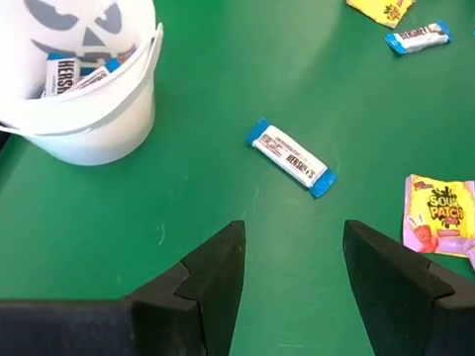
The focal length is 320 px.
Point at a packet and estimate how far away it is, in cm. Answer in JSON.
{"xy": [439, 204], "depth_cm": 31.2}
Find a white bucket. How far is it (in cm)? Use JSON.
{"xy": [87, 124], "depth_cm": 21.3}
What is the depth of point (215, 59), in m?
0.36
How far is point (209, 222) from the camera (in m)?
0.29
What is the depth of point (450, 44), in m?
0.42
